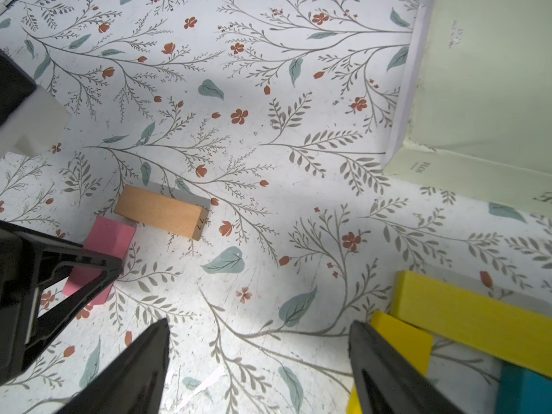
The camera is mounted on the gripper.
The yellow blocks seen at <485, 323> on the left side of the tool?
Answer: No
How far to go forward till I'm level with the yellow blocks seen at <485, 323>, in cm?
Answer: 2.9 centimeters along the approach axis.
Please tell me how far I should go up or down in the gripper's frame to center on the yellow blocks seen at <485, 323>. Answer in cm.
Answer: Shift 3.0 centimeters down.
